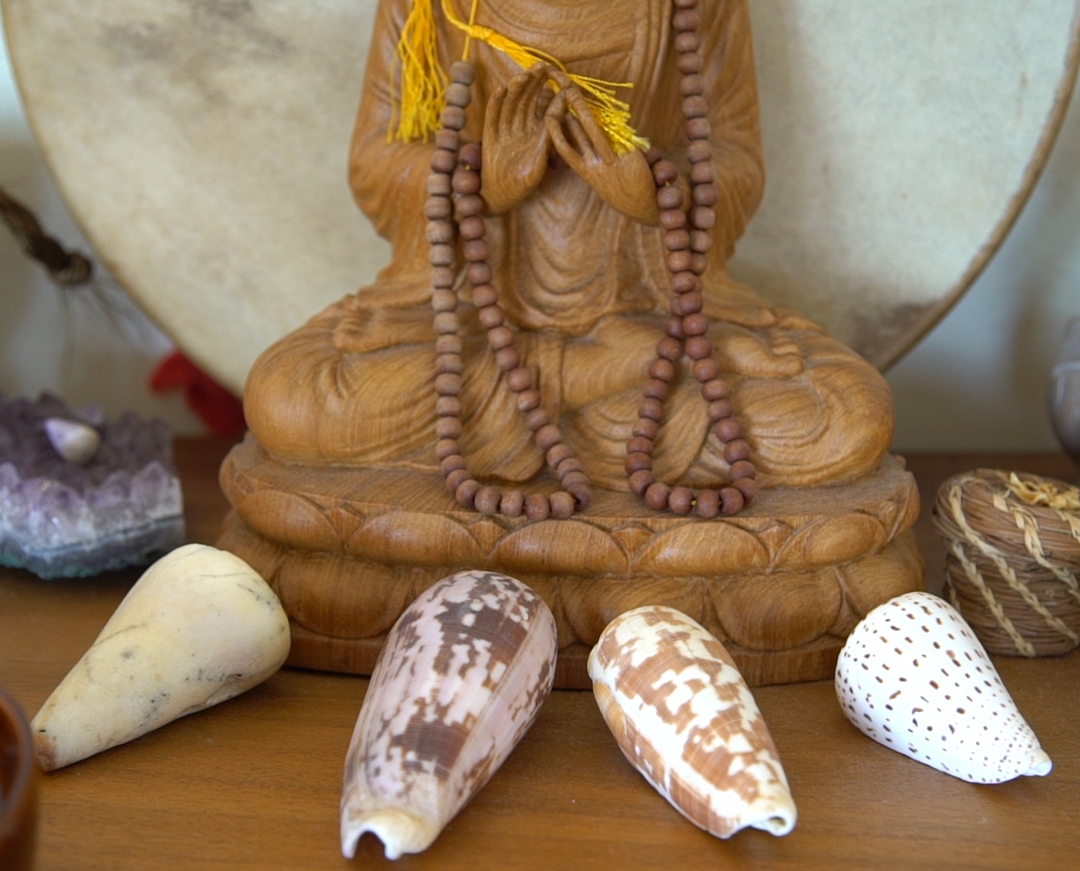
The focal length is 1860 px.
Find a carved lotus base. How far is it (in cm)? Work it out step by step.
Location: (575, 561)
Edges: (218, 545), (920, 577)
Size in the image = √((920 − 218)² + (577 − 545)²) = 703 px
True size ≈ 24.8 cm
Distance from the camera = focal length × true size ÷ size in the image = 1860 × 24.8 ÷ 703 = 65.6 cm
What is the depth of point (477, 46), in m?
0.716
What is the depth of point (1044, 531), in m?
0.657
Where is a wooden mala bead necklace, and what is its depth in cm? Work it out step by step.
Location: (499, 336)
Edges: (450, 67), (518, 514)
Size in the image = √((518 − 450)² + (514 − 67)²) = 452 px
True size ≈ 16.7 cm
Distance from the camera = focal length × true size ÷ size in the image = 1860 × 16.7 ÷ 452 = 68.7 cm
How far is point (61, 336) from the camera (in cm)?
95.9
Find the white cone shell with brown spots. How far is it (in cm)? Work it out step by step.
Location: (445, 708)
Edges: (350, 857), (517, 581)
Size in the image = √((517 − 350)² + (857 − 581)²) = 323 px
True size ≈ 10.0 cm
Distance from the camera = focal length × true size ÷ size in the image = 1860 × 10.0 ÷ 323 = 57.6 cm
